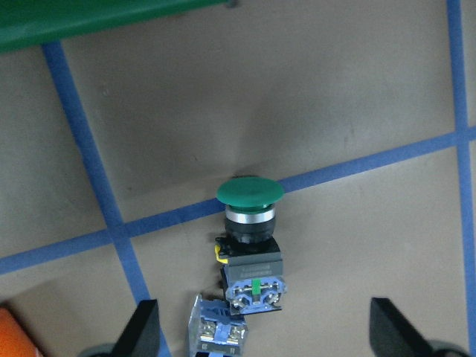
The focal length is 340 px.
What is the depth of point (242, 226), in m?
0.193
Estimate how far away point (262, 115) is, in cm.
20.9
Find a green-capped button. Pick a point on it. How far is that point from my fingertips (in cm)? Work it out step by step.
Where the fingertips would meet: at (266, 303), depth ≈ 16.0 cm
Green-capped button: at (253, 193), depth ≈ 18.7 cm
Ahead = object depth - fingertip depth = 18.7 - 16.0 = 2.7 cm
Right of the fingertips ≈ -0.5 cm
Down from the fingertips ≈ -5.0 cm
Total distance = √(ahead² + right² + down²) = √(2.7² + (-0.5)² + (-5.0)²) = 5.7 cm
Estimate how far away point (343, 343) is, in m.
0.258
